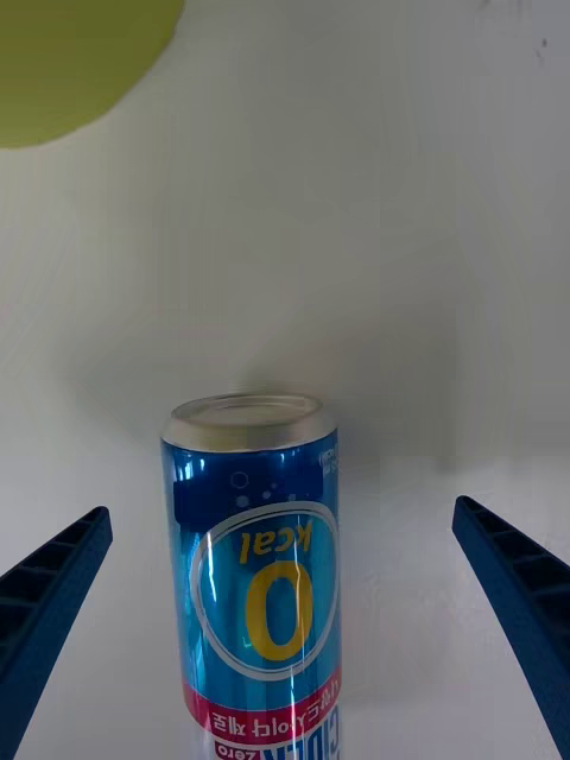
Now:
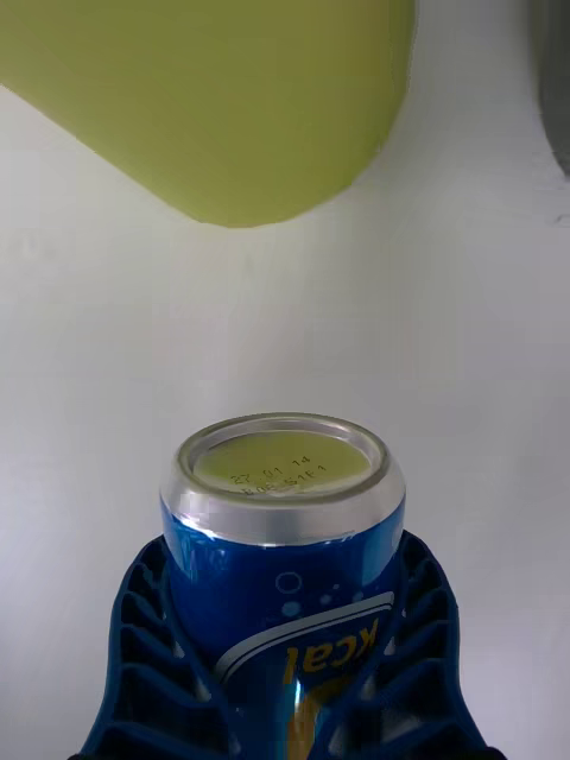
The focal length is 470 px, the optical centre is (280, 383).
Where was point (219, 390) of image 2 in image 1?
[96, 380]
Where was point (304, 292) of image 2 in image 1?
[162, 224]
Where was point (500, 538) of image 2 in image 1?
[478, 478]
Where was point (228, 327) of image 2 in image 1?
[81, 296]
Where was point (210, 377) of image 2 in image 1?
[81, 366]
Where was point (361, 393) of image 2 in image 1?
[270, 341]
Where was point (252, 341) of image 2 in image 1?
[116, 307]
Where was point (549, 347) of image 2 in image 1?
[497, 220]
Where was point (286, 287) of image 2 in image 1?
[138, 224]
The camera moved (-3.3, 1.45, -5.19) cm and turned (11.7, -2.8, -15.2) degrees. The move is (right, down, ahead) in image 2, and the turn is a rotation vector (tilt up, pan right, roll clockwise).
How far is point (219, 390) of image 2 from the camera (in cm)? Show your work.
Match in image 1: (96, 380)
Lens distortion: small
With the camera's turn undone = (96, 380) rotated by (-11.7, 2.8, 15.2) degrees = (115, 430)
Shift in x = 115 − 219 = -104 px
Pixels from centre = 115 − 280 = -165 px
Depth = (focal length × move right − pixels from centre × move ahead) ÷ shift = (470 × (-3.3) − (-165) × (-5.19)) ÷ (-104) = (-1551 − 856.35) ÷ (-104) = -2407.35 ÷ (-104) = 23.1 cm
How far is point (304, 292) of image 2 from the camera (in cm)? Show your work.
Match in image 1: (162, 224)
Lens distortion: small
With the camera's turn undone = (162, 224) rotated by (-11.7, 2.8, 15.2) degrees = (222, 305)
Shift in x = 222 − 304 = -82 px
Pixels from centre = 222 − 280 = -58 px
Depth = (focal length × move right − pixels from centre × move ahead) ÷ shift = (470 × (-3.3) − (-58) × (-5.19)) ÷ (-82) = (-1551 − 301.02) ÷ (-82) = -1852.02 ÷ (-82) = 22.6 cm
